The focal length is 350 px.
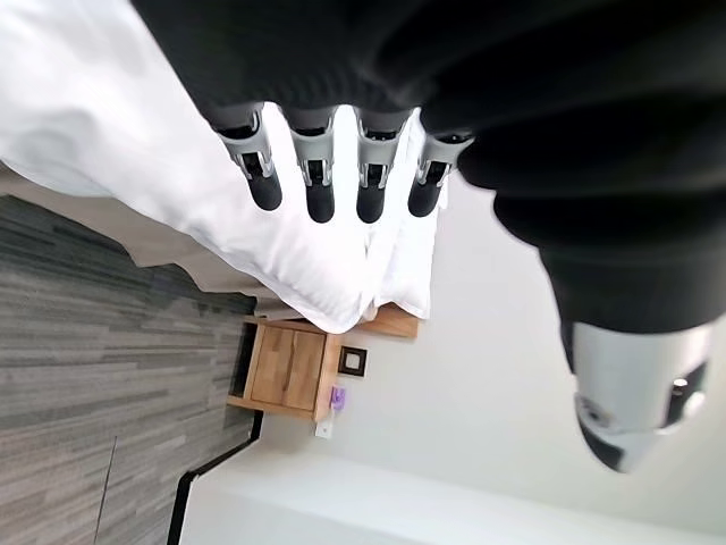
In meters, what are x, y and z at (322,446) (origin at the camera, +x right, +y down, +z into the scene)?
(-0.189, 0.623, 1.445)

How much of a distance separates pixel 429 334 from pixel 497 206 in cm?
144.5

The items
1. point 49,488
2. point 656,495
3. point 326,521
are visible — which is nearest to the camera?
point 49,488

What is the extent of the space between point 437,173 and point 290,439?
59.81 inches

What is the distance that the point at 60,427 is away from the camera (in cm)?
65.6

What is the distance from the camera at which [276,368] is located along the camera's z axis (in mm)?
1219

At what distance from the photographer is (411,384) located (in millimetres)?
1458

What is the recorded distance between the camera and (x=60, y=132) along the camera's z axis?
18.2 cm

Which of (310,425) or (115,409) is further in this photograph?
(310,425)

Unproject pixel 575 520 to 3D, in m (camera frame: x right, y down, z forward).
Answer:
(0.713, 0.782, 1.221)

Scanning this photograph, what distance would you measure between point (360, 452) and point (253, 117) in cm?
149.6

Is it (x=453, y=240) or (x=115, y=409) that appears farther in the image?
(x=453, y=240)

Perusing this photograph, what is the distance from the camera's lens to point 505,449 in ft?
4.552

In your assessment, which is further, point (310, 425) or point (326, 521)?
point (310, 425)

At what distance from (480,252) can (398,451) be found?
891mm

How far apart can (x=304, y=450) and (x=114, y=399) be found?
0.841 metres

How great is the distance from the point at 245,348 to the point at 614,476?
146.8cm

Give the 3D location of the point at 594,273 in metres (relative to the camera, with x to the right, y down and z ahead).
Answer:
(0.038, -0.004, 0.060)

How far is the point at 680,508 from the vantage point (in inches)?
51.10

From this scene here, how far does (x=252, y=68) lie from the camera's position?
6.8 centimetres

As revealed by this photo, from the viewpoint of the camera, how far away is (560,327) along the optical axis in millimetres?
83

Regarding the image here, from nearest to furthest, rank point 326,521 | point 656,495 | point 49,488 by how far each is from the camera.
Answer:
point 49,488, point 326,521, point 656,495

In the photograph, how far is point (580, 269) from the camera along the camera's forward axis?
0.062 metres
